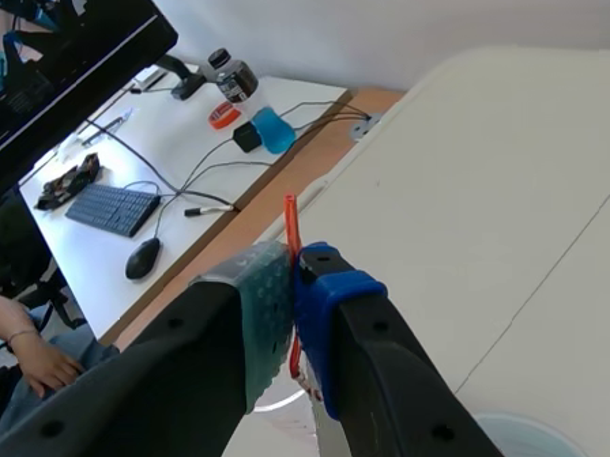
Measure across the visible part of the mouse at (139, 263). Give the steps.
Actual span: about 9.3 cm
Endpoints: (126, 277), (160, 243)
Span in pixels = sqrt((160 - 126)^2 + (277 - 243)^2) = 48 px
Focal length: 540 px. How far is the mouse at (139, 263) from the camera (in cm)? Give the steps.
Depth = focal length * actual span / span in pixels = 540 * 9.3 / 48 = 104.6 cm
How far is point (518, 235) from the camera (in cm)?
39.0
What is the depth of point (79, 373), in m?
1.21
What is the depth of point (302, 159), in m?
1.05
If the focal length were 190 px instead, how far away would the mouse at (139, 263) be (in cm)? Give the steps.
Depth = focal length * actual span / span in pixels = 190 * 9.3 / 48 = 36.8 cm
